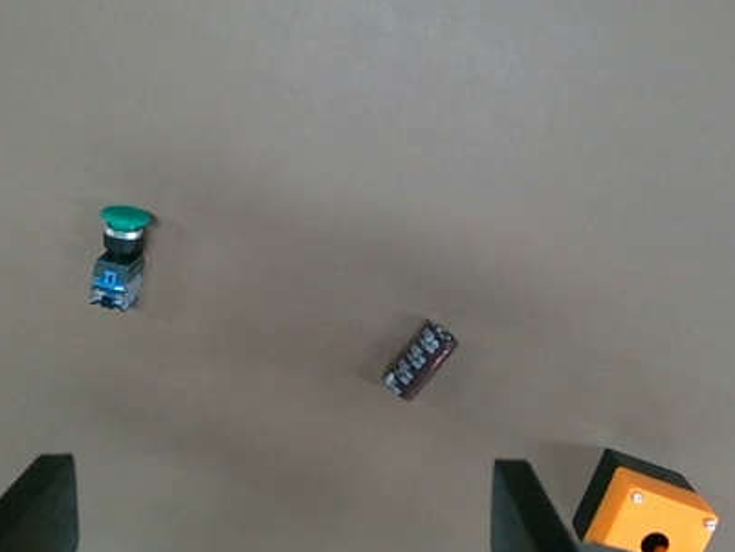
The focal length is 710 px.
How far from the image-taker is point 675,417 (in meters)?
0.61

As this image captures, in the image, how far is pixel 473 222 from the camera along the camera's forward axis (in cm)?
57.2

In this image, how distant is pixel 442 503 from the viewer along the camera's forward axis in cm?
63.2

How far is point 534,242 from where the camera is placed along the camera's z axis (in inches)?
22.65

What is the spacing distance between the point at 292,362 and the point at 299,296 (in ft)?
0.19

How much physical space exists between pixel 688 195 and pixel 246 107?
35.6 cm

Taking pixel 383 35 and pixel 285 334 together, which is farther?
pixel 285 334

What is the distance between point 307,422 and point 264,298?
0.12 metres

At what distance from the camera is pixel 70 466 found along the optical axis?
159 millimetres

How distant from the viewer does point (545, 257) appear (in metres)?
0.58

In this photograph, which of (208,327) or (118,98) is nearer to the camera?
(118,98)

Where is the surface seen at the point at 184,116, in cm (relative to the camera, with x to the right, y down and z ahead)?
(-14.7, -12.8, 55.5)

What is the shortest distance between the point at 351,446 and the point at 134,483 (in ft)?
0.64

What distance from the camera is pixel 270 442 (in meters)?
0.62

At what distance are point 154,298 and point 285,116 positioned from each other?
188 millimetres

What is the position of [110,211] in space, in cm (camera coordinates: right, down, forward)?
(-20.1, -5.0, 54.6)

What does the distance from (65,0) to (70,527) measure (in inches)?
19.67

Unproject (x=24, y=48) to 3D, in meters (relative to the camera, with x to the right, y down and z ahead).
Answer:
(-0.276, -0.182, 0.544)

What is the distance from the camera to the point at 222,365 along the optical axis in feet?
1.99

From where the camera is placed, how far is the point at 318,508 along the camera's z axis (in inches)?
25.04
